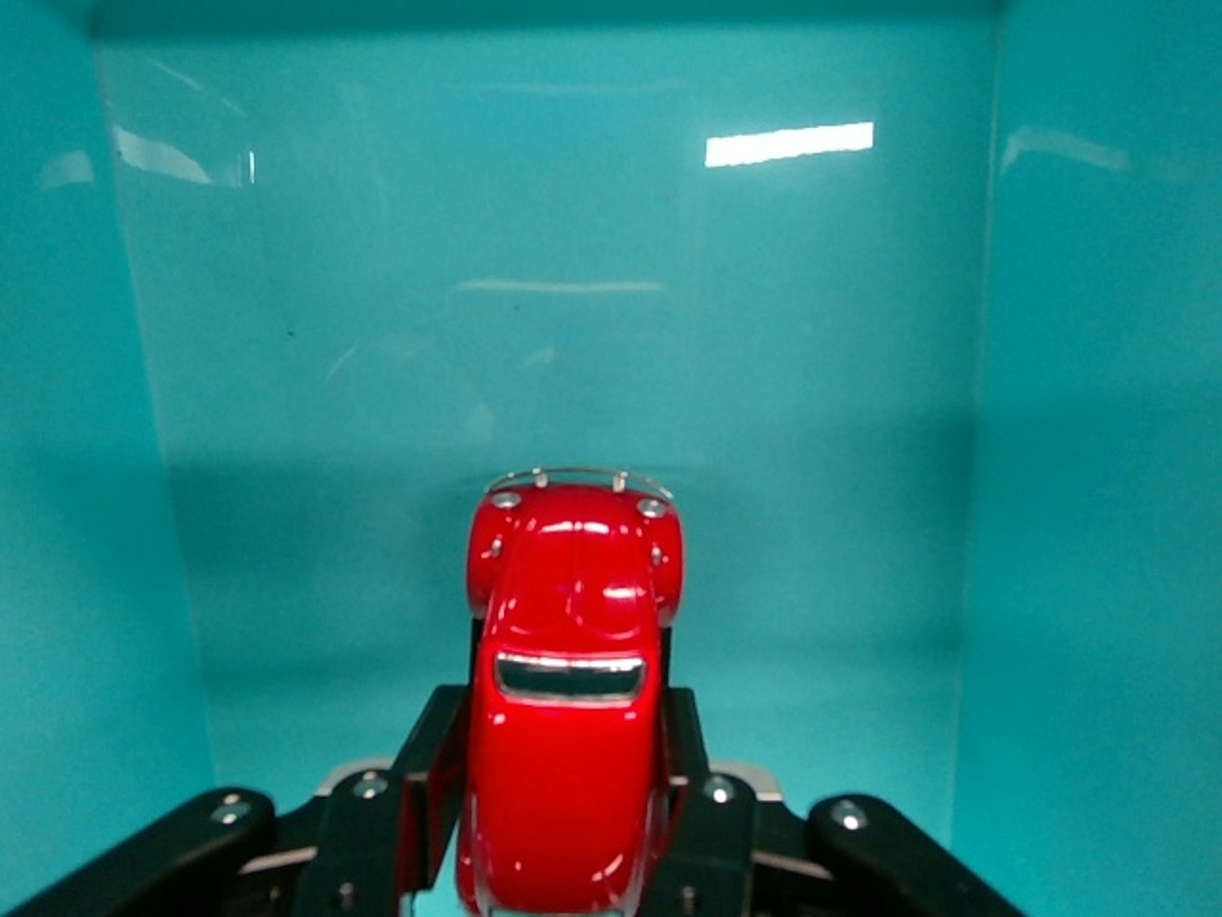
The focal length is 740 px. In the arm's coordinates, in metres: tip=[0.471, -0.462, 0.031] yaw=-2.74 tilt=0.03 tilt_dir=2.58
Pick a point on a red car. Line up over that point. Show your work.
Red car: pixel (575, 558)
Where the gripper would land: (567, 730)
Error right in the image ≈ 0.003 m
Error up in the image ≈ 0.043 m
Image right, in the arm's axes = (cos(yaw), sin(yaw)) = (cos(-2.74), sin(-2.74)) = (-0.920, -0.391)
Image up, in the arm's axes = (-sin(yaw), cos(yaw)) = (0.391, -0.920)
Move = error right × image right + error up × image up = 0.003 × (-0.920, -0.391) + 0.043 × (0.391, -0.920) = (0.014, -0.041) m
New position = tip + move = (0.471, -0.462) + (0.014, -0.041) = (0.485, -0.503) m
Distance to move = √(0.014² + (-0.041)²) = 0.043 m
Already lined up (within 0.02 m)? 0.043 ≥ 0.02, so no
